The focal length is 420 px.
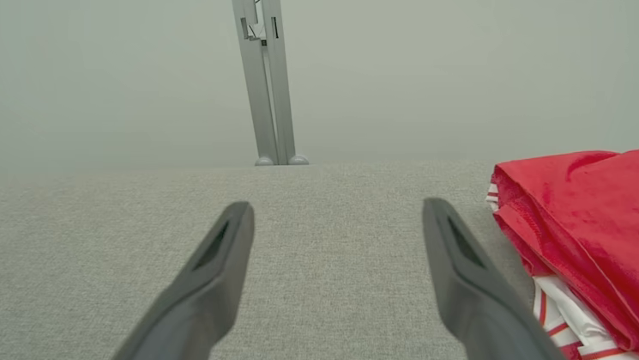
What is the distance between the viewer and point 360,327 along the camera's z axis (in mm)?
290

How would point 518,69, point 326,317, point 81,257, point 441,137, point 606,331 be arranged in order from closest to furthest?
point 606,331 → point 326,317 → point 81,257 → point 518,69 → point 441,137

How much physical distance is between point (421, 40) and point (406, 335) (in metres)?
0.553

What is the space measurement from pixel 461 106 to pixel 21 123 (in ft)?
2.858

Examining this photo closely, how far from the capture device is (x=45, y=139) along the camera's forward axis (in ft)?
2.850

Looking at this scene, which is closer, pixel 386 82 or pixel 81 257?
pixel 81 257

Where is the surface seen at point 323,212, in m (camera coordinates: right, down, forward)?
(0.004, 0.032, 0.416)

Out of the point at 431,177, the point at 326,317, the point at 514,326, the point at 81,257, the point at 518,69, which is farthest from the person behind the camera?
the point at 518,69

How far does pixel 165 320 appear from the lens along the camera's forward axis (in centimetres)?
7.4

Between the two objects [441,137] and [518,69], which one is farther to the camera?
[441,137]

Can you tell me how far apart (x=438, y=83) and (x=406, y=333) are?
0.551 metres

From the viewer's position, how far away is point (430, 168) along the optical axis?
0.493 meters

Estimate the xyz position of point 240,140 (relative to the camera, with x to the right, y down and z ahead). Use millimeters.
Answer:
(-155, -77, 831)

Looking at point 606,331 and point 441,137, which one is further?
point 441,137

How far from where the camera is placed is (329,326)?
29.2cm

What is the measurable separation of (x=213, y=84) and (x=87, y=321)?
547 millimetres

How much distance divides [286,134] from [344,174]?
344 mm

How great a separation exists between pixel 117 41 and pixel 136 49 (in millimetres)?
37

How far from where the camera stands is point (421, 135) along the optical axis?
0.791 meters

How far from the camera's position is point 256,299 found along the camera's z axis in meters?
0.319

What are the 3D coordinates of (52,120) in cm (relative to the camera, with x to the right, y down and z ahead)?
(-53.9, -11.9, 84.7)

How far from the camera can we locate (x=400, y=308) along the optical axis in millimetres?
302

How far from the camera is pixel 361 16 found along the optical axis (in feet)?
2.291
